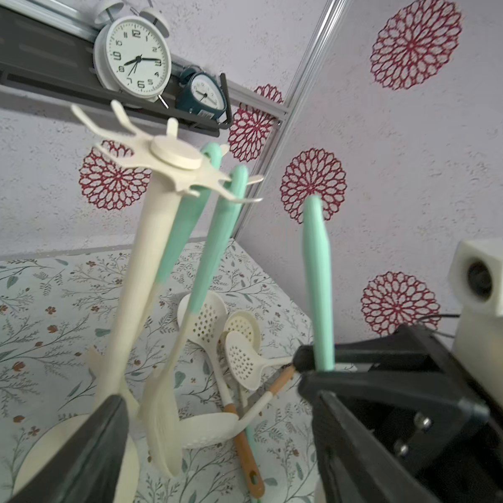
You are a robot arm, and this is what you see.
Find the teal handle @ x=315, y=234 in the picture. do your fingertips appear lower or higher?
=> lower
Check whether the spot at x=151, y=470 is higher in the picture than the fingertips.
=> no
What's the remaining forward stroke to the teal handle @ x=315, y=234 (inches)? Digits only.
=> 2.5
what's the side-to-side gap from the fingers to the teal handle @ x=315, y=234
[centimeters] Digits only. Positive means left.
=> -4.3
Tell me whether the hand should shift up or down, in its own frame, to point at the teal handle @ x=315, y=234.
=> up
